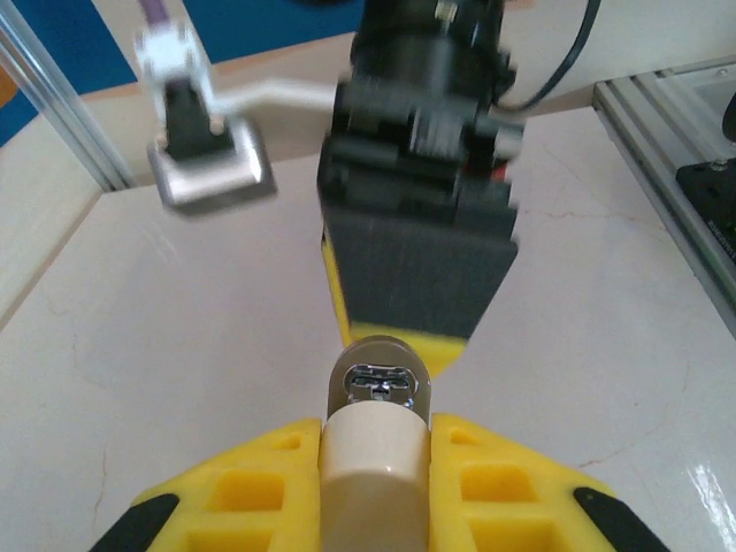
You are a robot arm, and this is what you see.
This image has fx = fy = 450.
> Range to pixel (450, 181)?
I'd say 14.2 cm.
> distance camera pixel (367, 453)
About 7.4 cm from the camera.
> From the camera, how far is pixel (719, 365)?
Pixel (719, 365) sits about 30.6 cm away.
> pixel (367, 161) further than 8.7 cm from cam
yes
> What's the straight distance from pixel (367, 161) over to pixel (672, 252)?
Looks like 35.2 cm.
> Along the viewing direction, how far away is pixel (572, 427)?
Pixel (572, 427) sits about 30.0 cm away.
